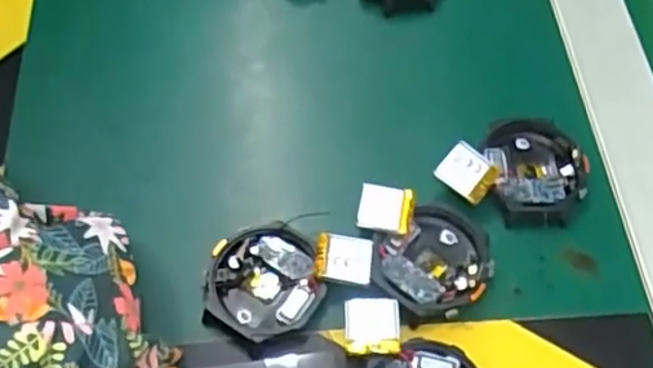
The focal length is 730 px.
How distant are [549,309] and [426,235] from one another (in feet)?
0.199

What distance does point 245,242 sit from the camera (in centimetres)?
31.6

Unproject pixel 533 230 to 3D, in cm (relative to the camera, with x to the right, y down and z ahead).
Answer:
(9.3, 2.1, 33.0)

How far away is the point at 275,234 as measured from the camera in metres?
0.320

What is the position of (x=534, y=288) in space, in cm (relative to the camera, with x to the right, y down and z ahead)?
(9.0, 4.5, 32.0)

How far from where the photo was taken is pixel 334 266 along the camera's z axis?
307 millimetres

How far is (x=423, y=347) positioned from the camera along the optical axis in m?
0.295

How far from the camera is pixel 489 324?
1.020 feet

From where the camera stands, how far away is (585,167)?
34.0 cm

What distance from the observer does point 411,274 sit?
1.024 feet

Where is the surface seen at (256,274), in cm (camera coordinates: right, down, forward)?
(-3.0, 3.9, 31.5)

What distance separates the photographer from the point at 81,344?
222 millimetres

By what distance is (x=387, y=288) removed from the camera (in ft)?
1.007

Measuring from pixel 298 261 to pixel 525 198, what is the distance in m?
0.108
